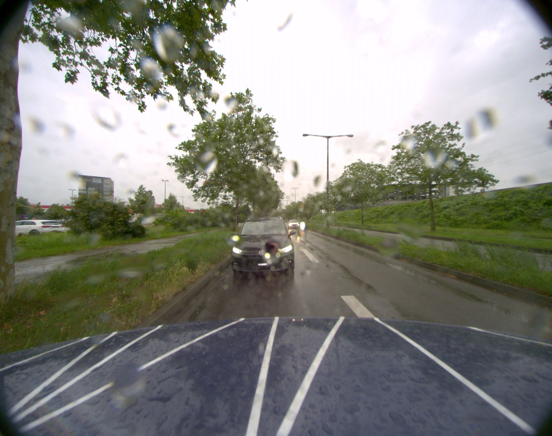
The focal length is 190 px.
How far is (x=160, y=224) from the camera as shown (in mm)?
21336

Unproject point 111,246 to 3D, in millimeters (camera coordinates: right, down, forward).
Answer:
(-9906, 1561, 11587)

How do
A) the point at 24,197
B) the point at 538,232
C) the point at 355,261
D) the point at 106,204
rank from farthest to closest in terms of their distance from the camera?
1. the point at 24,197
2. the point at 538,232
3. the point at 106,204
4. the point at 355,261

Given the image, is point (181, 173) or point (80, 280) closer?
point (80, 280)

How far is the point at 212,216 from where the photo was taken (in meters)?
33.2

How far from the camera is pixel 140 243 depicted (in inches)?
539

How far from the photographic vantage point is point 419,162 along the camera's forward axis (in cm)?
1765

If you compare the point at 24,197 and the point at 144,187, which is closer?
the point at 144,187

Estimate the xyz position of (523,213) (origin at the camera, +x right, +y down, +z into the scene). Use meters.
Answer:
(27.58, -0.73, 21.71)

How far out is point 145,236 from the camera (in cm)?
1570

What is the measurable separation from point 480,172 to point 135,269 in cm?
2446

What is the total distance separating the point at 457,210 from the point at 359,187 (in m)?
15.1

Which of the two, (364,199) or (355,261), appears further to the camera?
(364,199)

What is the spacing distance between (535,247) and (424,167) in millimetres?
10908

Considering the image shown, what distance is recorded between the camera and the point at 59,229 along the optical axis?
15953mm

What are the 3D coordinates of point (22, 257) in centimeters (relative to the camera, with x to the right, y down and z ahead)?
(-998, 145, 758)

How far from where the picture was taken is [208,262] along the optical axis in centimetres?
666

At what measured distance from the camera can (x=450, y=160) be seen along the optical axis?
16096mm

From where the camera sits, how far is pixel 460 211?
29.1 meters

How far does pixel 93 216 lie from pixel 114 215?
1.09 metres

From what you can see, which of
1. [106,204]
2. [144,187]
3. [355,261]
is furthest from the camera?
[144,187]

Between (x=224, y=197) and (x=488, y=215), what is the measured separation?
1305 inches

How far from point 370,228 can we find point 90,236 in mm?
27872
